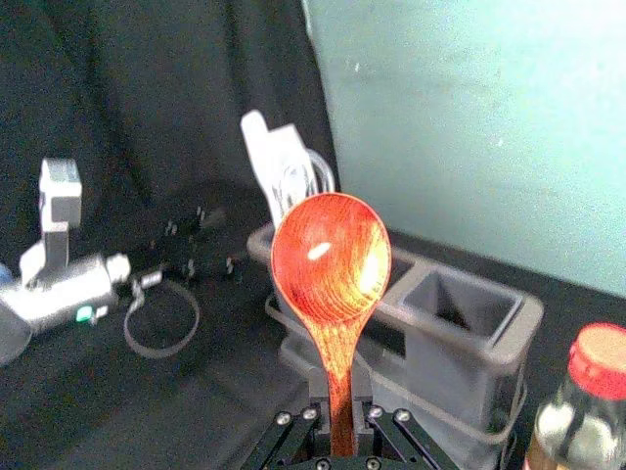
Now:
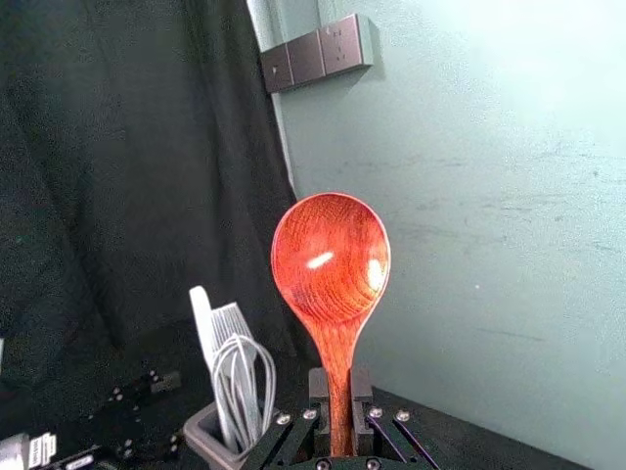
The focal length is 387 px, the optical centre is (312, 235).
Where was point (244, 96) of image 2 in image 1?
out of view
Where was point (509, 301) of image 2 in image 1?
[530, 155]
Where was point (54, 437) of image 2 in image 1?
[125, 257]
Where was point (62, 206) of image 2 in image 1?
[73, 56]
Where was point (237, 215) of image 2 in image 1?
[253, 72]
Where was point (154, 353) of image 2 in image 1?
[184, 210]
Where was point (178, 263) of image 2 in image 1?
[197, 123]
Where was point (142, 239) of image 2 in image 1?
[159, 96]
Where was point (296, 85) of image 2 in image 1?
out of view
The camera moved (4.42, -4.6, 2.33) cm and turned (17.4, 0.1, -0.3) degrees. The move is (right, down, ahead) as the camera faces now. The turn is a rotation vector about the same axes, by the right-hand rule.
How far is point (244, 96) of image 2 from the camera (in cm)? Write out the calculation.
In image 1: out of view, so can't triangulate
Depth ≈ 86.1 cm
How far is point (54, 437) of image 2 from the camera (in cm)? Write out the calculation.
In image 1: (125, 257)
Lens distortion: small
Without the rotation = (125, 257) rotated by (-17.4, -0.1, 0.3) degrees = (111, 380)
Shift in x = 111 - 54 = 57 px
Pixels from centre = 111 - 312 = -201 px
Depth = (focal length · move right - pixels from centre · move ahead) / shift = (387 · 4.42 - (-201) · 2.33) / 57 = (1710.54 - (-468.33)) / 57 = 2178.87 / 57 = 38.2 cm
